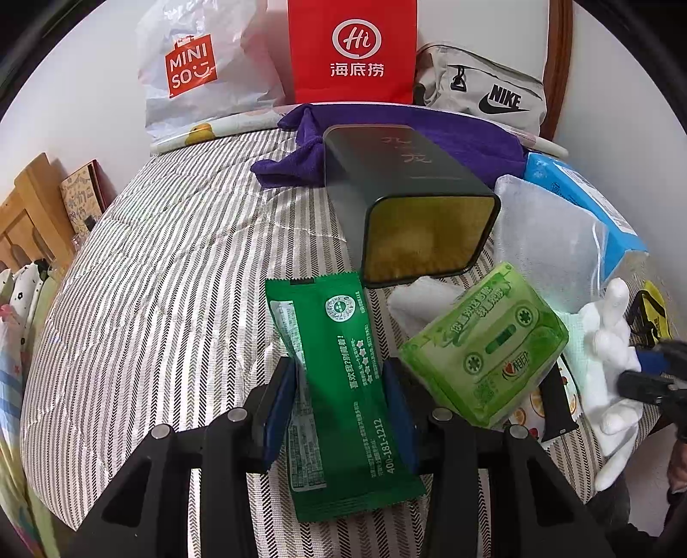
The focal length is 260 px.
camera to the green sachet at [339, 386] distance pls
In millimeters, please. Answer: 111 millimeters or so.
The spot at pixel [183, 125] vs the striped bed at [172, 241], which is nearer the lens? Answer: The striped bed at [172, 241] is closer.
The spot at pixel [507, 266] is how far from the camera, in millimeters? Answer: The depth is 108 millimeters.
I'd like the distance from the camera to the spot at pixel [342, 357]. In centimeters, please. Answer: It's 11.8 centimeters away.
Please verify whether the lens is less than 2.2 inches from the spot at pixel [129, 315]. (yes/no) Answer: no
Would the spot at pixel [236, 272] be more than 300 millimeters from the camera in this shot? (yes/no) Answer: no
